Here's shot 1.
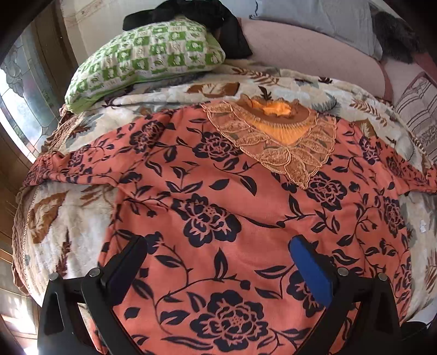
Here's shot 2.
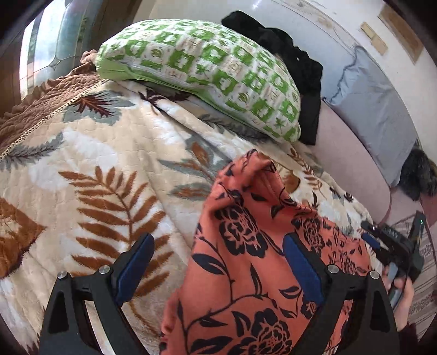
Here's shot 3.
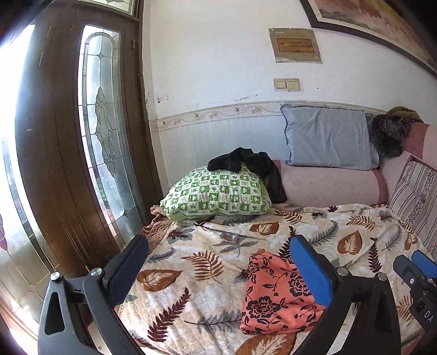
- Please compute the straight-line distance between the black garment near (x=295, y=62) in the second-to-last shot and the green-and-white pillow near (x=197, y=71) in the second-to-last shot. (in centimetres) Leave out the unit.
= 31.2
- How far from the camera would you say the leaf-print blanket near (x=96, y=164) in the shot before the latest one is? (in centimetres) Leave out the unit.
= 16.3
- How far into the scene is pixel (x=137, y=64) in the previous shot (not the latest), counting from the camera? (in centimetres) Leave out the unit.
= 21.7
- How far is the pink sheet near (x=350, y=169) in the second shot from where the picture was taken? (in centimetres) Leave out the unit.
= 44.8
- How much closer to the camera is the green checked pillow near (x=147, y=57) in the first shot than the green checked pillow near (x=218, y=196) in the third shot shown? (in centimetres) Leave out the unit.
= 45.0
